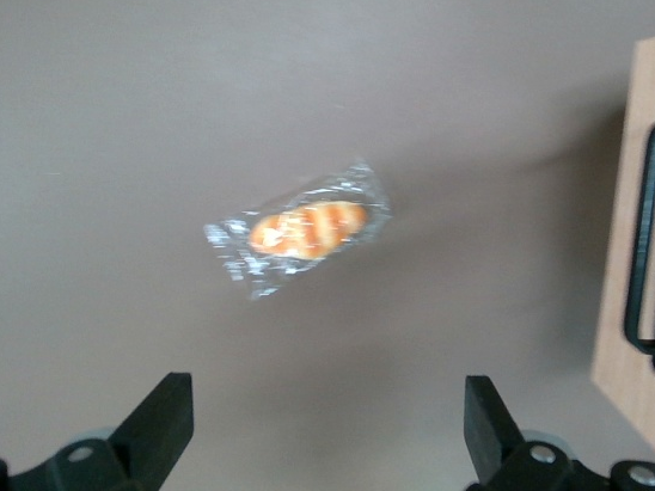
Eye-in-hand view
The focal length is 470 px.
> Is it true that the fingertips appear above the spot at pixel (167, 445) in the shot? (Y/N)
Y
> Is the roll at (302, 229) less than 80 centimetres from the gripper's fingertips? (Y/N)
Y
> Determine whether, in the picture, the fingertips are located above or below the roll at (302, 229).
below
